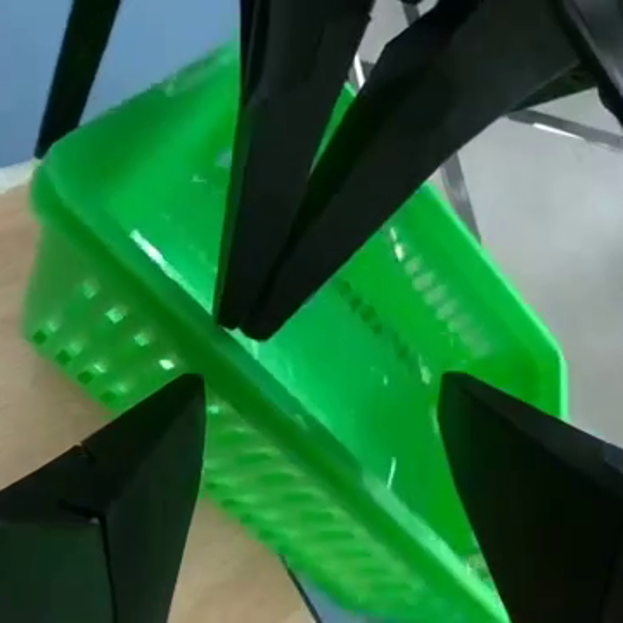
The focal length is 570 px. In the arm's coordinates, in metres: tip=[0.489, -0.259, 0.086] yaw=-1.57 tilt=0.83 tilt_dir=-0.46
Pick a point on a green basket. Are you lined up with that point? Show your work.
Green basket: pixel (428, 296)
Going straight down, the gripper lands at: (314, 417)
Offset right in the image ~ 0.089 m
Offset up in the image ~ 0.068 m
Image right, in the arm's axes = (cos(yaw), sin(yaw)) = (cos(-1.57), sin(-1.57)) = (0.001, -1.000)
Image up, in the arm's axes = (-sin(yaw), cos(yaw)) = (1.000, 0.001)
Move = offset right * image right + offset up * image up = 0.089 * (0.001, -1.000) + 0.068 * (1.000, 0.001) = (0.068, -0.089) m
Goal = tip + move = (0.489, -0.259) + (0.068, -0.089) = (0.557, -0.348) m
Distance to move = sqrt(0.068**2 + (-0.089)**2) = 0.112 m
Lined up (within 0.02 m)? 0.112 >= 0.02, so no
